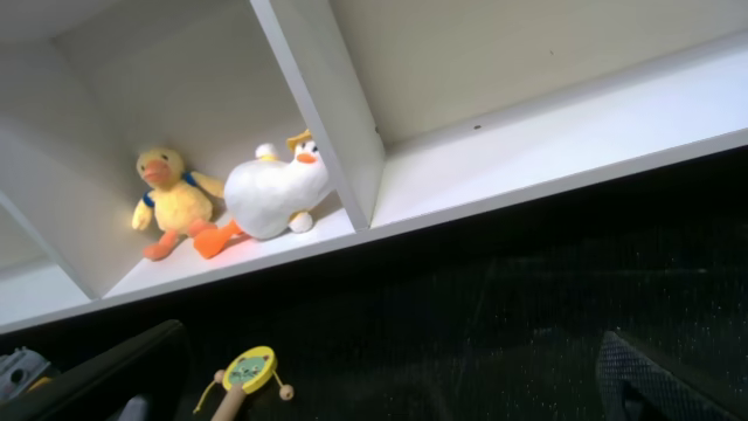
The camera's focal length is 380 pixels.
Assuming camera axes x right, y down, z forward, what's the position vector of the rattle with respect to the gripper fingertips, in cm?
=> (-10.9, 10.9, 24.2)
